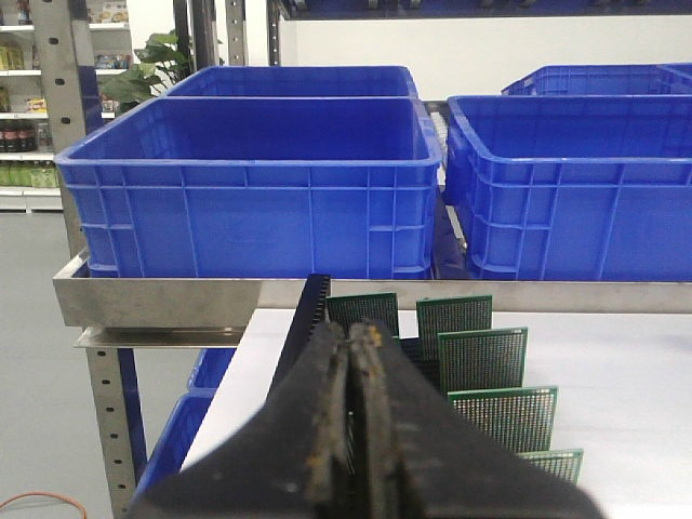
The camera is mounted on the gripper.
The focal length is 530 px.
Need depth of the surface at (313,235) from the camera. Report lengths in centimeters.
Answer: 59.3 centimeters.
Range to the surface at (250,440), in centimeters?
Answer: 6.9 centimeters.
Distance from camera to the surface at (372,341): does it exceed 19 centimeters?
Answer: Nope.
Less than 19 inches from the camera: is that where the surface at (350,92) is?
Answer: Nope.
